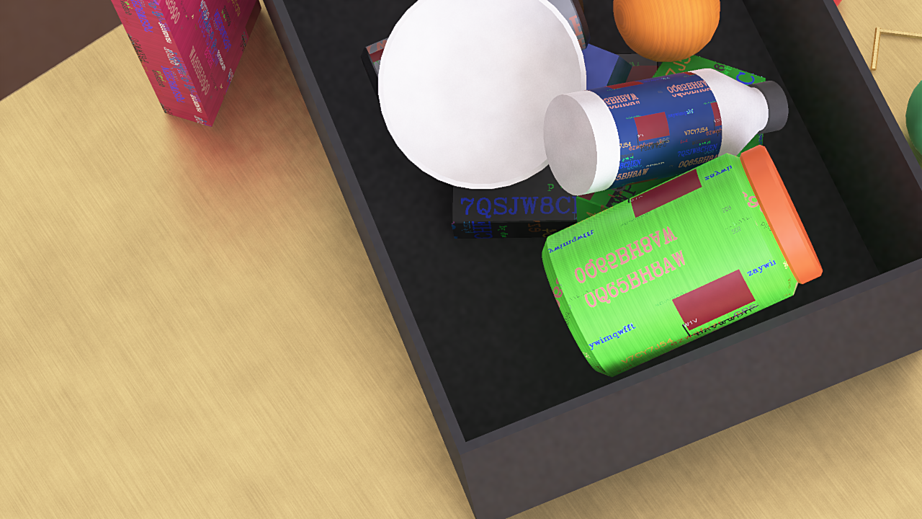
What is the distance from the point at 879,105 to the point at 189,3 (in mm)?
420

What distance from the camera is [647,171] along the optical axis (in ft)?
4.09

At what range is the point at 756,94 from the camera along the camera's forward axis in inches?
50.82

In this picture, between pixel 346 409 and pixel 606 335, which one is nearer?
pixel 606 335

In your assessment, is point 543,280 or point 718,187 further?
point 543,280

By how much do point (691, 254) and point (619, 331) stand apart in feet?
0.19

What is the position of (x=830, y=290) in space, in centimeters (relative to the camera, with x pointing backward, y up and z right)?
(-139.1, -2.0, 23.3)

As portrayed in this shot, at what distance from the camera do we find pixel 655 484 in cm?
135.8

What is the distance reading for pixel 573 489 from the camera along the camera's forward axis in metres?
1.35

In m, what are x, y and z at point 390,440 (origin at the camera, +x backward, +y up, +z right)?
(-1.380, -0.113, -0.044)

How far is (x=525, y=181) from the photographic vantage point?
140.1cm

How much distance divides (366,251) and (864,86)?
33.7 centimetres

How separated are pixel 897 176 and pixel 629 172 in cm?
15.9

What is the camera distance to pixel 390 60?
4.296 ft

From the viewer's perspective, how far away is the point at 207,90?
1.43 m

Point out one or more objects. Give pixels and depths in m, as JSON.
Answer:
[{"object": "bowl", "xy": [477, 86], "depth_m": 1.322}, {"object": "bottle", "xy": [655, 127], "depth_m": 1.239}]

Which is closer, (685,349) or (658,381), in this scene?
(658,381)

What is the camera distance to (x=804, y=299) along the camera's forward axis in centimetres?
139.0
